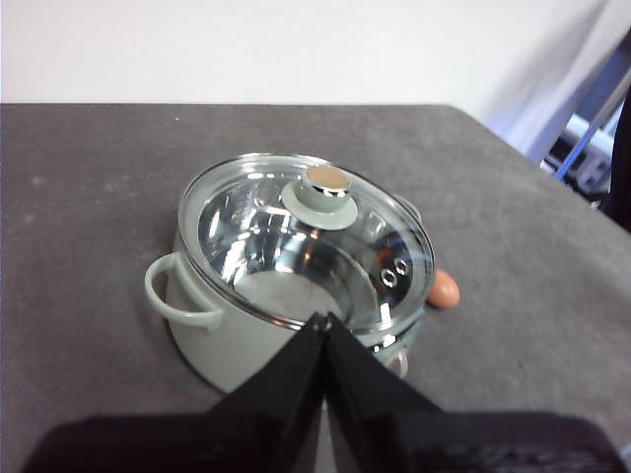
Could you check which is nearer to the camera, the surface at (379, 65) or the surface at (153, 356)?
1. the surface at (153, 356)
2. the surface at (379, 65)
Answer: 1. the surface at (153, 356)
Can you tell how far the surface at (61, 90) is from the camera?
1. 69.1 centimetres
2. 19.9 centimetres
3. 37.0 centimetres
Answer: 1. 69.1 centimetres
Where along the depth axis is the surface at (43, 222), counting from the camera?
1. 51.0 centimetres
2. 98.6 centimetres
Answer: 1. 51.0 centimetres
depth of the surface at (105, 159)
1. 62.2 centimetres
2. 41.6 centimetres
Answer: 1. 62.2 centimetres
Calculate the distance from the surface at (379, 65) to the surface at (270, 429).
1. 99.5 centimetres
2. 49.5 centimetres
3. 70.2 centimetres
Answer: 1. 99.5 centimetres
